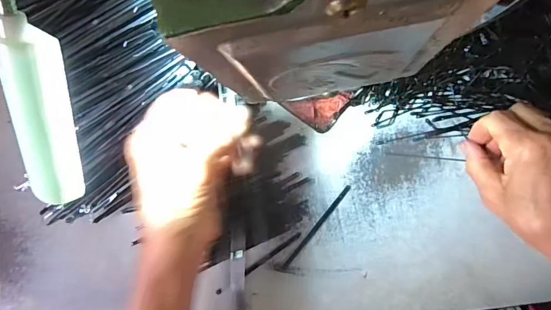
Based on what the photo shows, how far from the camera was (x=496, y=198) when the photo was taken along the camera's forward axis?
291 millimetres

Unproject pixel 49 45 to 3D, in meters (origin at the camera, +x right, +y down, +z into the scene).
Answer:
(-0.083, -0.040, 0.138)

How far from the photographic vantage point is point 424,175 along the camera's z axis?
34.2cm

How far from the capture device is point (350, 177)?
1.148ft

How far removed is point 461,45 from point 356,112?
0.104 m

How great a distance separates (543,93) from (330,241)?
0.222 metres

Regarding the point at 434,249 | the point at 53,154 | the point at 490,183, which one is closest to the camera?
the point at 53,154

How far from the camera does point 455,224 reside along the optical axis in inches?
13.46

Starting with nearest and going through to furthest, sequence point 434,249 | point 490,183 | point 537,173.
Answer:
point 537,173 < point 490,183 < point 434,249

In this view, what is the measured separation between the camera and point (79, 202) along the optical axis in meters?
0.358

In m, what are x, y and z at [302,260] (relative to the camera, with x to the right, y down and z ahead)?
(0.025, 0.100, 0.354)

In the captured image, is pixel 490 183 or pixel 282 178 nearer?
pixel 490 183

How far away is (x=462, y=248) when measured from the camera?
1.123 feet

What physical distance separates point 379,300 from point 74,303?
30.9 centimetres

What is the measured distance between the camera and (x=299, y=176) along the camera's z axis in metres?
0.353

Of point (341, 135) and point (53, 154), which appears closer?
point (53, 154)

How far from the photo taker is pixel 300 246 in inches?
13.97

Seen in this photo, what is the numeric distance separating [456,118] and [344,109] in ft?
0.329

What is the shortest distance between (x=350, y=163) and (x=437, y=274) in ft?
0.419

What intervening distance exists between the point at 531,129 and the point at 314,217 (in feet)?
0.614

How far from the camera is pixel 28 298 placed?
0.388m

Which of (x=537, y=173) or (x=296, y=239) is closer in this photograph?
(x=537, y=173)

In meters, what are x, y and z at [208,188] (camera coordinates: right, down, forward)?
(-0.044, 0.022, 0.244)
